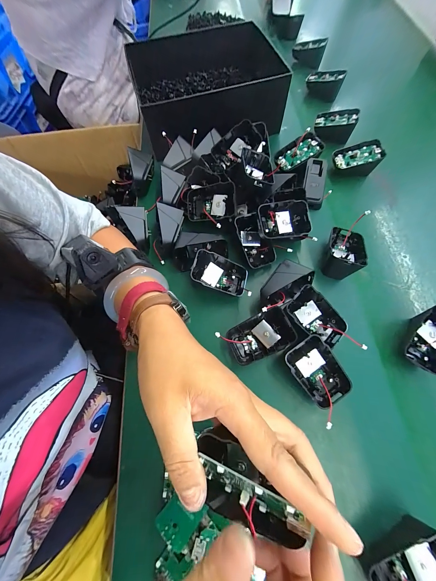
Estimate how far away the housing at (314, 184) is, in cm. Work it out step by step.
Edge pixels: (316, 158), (312, 209)
True size: about 7.5 cm
Apparent size = sqrt((316 - 312)^2 + (209 - 158)^2) = 51 px
Focal length: about 220 px
Depth = focal length * true size / apparent size = 220 * 7.5 / 51 = 32.4 cm
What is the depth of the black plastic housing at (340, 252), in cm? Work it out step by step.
Edge pixels: (339, 227), (339, 280)
True size: about 7.0 cm
Apparent size = 280 - 227 = 53 px
Depth = focal length * true size / apparent size = 220 * 7.0 / 53 = 29.1 cm
